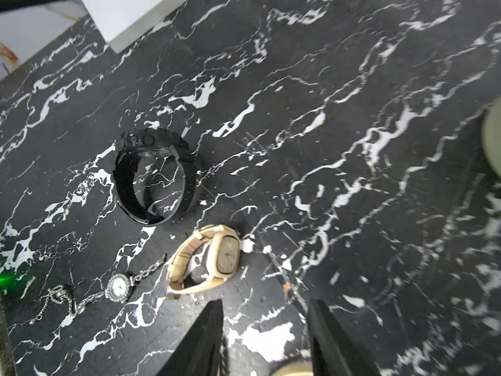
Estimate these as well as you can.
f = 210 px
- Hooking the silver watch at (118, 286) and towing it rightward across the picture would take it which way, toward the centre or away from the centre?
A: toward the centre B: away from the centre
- A
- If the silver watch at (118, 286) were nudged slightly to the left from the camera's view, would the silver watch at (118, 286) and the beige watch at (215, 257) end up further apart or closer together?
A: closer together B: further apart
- B
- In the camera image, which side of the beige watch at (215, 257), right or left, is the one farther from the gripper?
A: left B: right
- A
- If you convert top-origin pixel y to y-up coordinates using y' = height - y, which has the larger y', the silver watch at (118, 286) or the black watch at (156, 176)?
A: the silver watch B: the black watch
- B
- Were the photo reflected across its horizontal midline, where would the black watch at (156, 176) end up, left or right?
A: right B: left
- B
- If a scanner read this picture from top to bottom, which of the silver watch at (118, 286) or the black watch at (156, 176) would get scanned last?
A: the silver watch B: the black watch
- A
